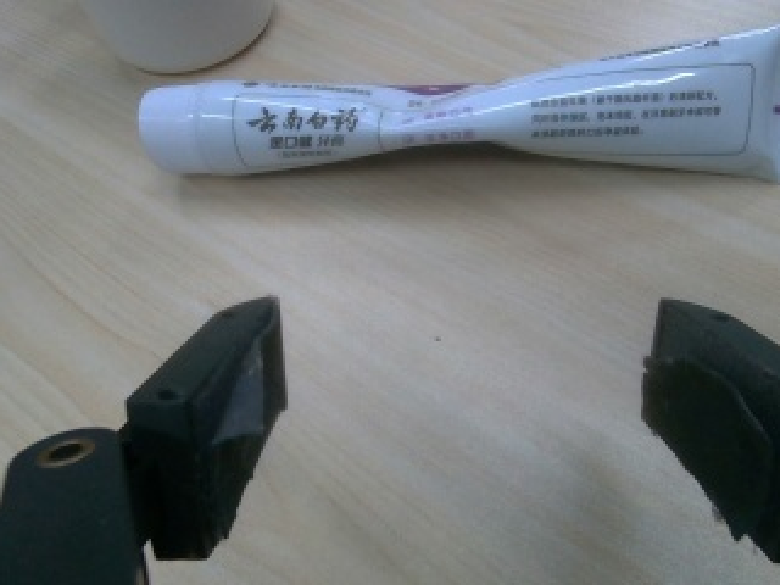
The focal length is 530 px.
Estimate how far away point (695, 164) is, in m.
0.157
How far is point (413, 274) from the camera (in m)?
0.155
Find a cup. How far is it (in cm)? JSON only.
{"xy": [166, 35], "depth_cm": 19.5}
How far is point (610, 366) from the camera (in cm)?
13.6
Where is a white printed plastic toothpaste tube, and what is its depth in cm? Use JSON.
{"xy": [691, 106], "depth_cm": 14.8}
